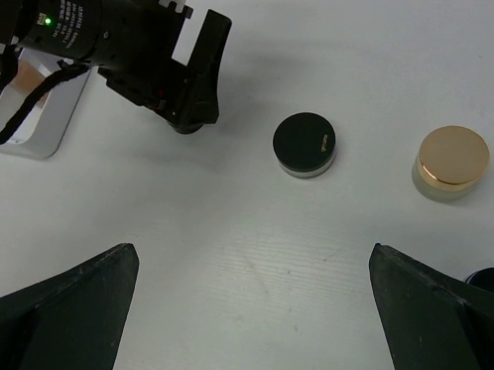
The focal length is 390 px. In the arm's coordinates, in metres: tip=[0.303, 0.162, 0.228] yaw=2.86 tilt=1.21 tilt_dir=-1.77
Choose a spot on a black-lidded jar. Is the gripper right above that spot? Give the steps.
Black-lidded jar: at (306, 143)
Spot straight below the gripper: (307, 302)
Offset right in the picture ≈ 0.007 m
Offset up in the picture ≈ 0.147 m
Picture right, in the arm's axes = (cos(yaw), sin(yaw)) = (cos(2.86), sin(2.86)) = (-0.961, 0.278)
Picture up, in the arm's axes = (-sin(yaw), cos(yaw)) = (-0.278, -0.961)
Move = offset right × picture right + offset up × picture up = 0.007 × (-0.961, 0.278) + 0.147 × (-0.278, -0.961) = (-0.048, -0.139) m
Target = tip + move = (0.303, 0.162) + (-0.048, -0.139) = (0.255, 0.023) m
Distance to move = √((-0.048)² + (-0.139)²) = 0.147 m
Lined up (within 0.02 m)? 0.147 ≥ 0.02, so no
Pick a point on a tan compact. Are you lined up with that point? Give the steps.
Tan compact: at (452, 158)
Spot straight below the gripper: (307, 302)
Offset right in the picture ≈ 0.131 m
Offset up in the picture ≈ 0.110 m
Picture right, in the arm's axes = (cos(yaw), sin(yaw)) = (cos(2.86), sin(2.86)) = (-0.961, 0.278)
Picture up, in the arm's axes = (-sin(yaw), cos(yaw)) = (-0.278, -0.961)
Move = offset right × picture right + offset up × picture up = 0.131 × (-0.961, 0.278) + 0.110 × (-0.278, -0.961) = (-0.156, -0.069) m
Target = tip + move = (0.303, 0.162) + (-0.156, -0.069) = (0.147, 0.093) m
Distance to move = √((-0.156)² + (-0.069)²) = 0.171 m
Lined up (within 0.02 m)? 0.171 ≥ 0.02, so no
